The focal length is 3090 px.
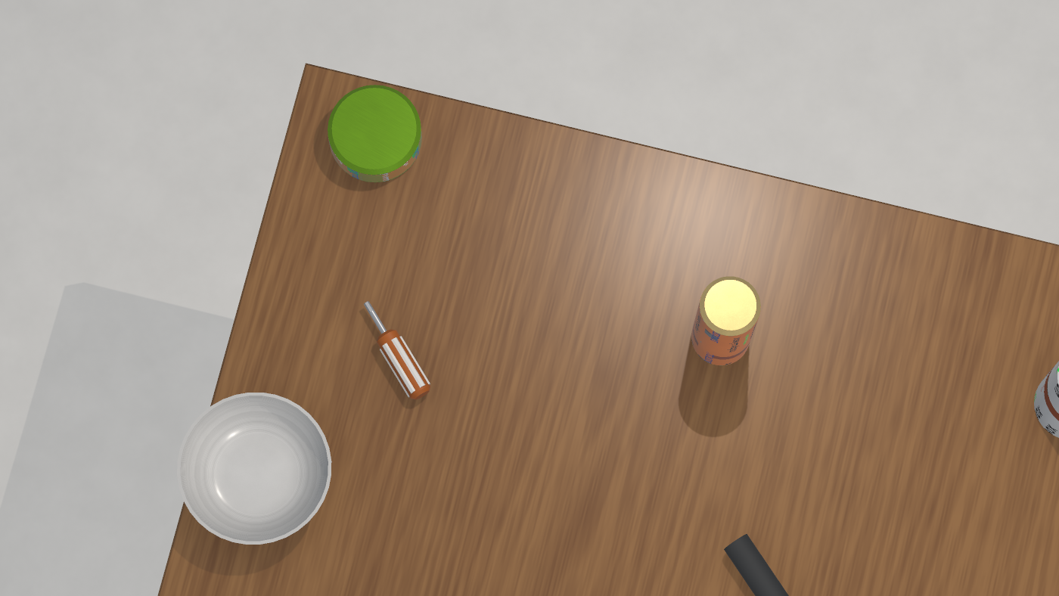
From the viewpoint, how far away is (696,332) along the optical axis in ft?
9.004

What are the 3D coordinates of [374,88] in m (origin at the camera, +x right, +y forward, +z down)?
(-0.142, 2.818, -0.191)

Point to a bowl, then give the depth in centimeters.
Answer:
[254,468], 277.0 centimeters

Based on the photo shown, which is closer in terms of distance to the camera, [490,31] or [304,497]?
[304,497]

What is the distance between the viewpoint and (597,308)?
2.809 m

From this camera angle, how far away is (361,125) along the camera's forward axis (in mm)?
2810

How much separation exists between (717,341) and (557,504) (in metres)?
0.213

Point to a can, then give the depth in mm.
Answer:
(374, 133), 2808 mm

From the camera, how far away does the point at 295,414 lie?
9.052 ft

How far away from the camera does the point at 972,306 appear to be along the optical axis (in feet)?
9.223

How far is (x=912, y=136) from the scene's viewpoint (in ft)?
11.538

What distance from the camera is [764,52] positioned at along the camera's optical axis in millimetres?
3538

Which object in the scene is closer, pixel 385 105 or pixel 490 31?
pixel 385 105

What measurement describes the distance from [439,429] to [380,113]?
0.963 feet

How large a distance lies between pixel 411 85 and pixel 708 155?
1.139ft

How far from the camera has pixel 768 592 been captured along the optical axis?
2726mm

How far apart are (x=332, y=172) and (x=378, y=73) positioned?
70.8 centimetres

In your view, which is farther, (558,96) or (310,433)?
(558,96)

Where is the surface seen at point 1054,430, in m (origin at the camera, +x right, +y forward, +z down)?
(0.469, 2.763, 0.119)
